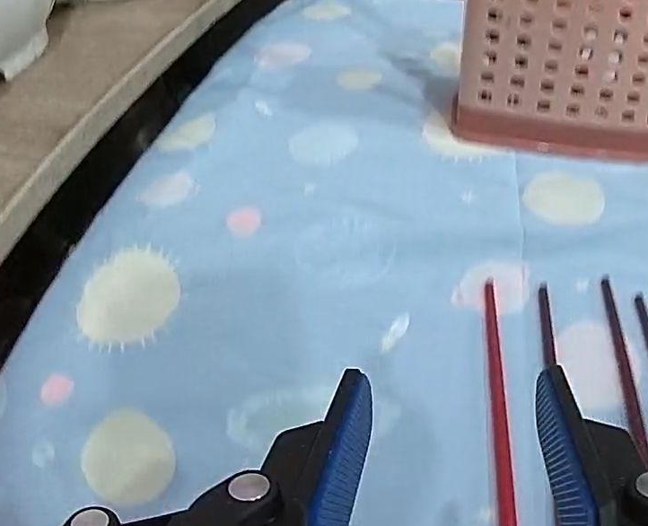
Input: Depth reading at the surface at (503, 99)?
Output: 32.1 cm from the camera.
Input: What's nearer the camera in this picture, the surface at (71, 303) or the surface at (142, 100)?
Output: The surface at (71, 303), by the look of it.
Input: Based on this photo, what's the distance between the surface at (142, 100) and the surface at (310, 19)?
Output: approx 19.9 cm
Input: Estimate the distance between the camera and the surface at (333, 208).
Output: The depth is 31.6 cm.
Input: Distance of the surface at (251, 25) from the lens?
Output: Close to 53.6 cm.
Input: In this image, which is closer: the surface at (310, 19) or the surface at (253, 144)?
Output: The surface at (253, 144), by the look of it.
Input: Estimate the distance that separates the surface at (503, 99) and the surface at (333, 208).
Output: Looks like 12.7 cm.
